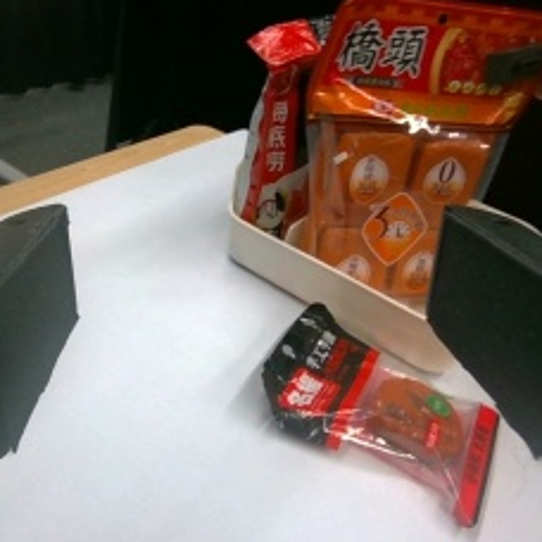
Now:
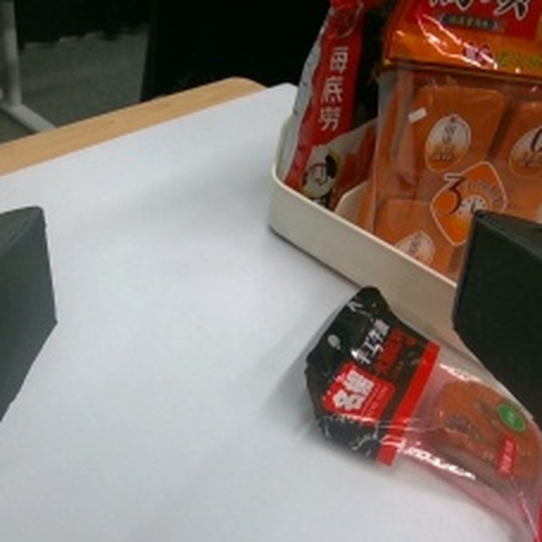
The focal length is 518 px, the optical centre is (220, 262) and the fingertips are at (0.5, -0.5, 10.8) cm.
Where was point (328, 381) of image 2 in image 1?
[283, 384]
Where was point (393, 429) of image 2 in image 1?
[338, 419]
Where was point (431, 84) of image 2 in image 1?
[350, 132]
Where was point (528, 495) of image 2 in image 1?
[451, 466]
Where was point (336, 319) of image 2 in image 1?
[289, 332]
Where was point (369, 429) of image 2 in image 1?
[318, 421]
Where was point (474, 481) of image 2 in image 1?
[409, 459]
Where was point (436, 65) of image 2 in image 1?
[351, 117]
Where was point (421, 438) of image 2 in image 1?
[362, 425]
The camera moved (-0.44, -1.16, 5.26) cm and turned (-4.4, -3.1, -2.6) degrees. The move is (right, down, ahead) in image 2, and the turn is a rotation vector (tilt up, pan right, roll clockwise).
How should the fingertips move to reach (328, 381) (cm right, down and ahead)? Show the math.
Same point in image 1: (283, 384)
Lens distortion: small
Without the rotation = (283, 384) rotated by (4.4, 3.1, 2.6) degrees = (306, 347)
Shift in y = 347 - 381 = -34 px
Pixels from centre = 347 - 262 = 85 px
Depth = (focal length * move down - pixels from centre * move ahead) / shift = (518 * (-1.16) - 85 * 5.26) / (-34) = (-600.88 - 447.1) / (-34) = -1047.98 / (-34) = 30.8 cm
Right of the camera = (x - centre x) * depth / focal length = (328 - 220) * 30.8 / 518 = 6.4 cm
Down from the camera = (y - centre y) * depth / focal length = (381 - 262) * 30.8 / 518 = 7.1 cm
Offset = (right, down, depth) - fingertips = (6.4, 7.1, 30.8) - (0.5, -0.5, 10.8) = (5.9, 7.6, 20.0) cm
Would closing now pinch that exact spot? no
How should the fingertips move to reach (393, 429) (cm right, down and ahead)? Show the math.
Same point in image 1: (338, 419)
Lens distortion: small
Without the rotation = (338, 419) rotated by (4.4, 3.1, 2.6) degrees = (359, 384)
Shift in y = 384 - 429 = -45 px
Pixels from centre = 384 - 262 = 122 px
Depth = (focal length * move down - pixels from centre * move ahead) / shift = (518 * (-1.16) - 122 * 5.26) / (-45) = (-600.88 - 641.72) / (-45) = -1242.6 / (-45) = 27.6 cm
Right of the camera = (x - centre x) * depth / focal length = (393 - 220) * 27.6 / 518 = 9.2 cm
Down from the camera = (y - centre y) * depth / focal length = (429 - 262) * 27.6 / 518 = 8.9 cm
Offset = (right, down, depth) - fingertips = (9.2, 8.9, 27.6) - (0.5, -0.5, 10.8) = (8.7, 9.4, 16.8) cm
Would closing now pinch that exact spot? no
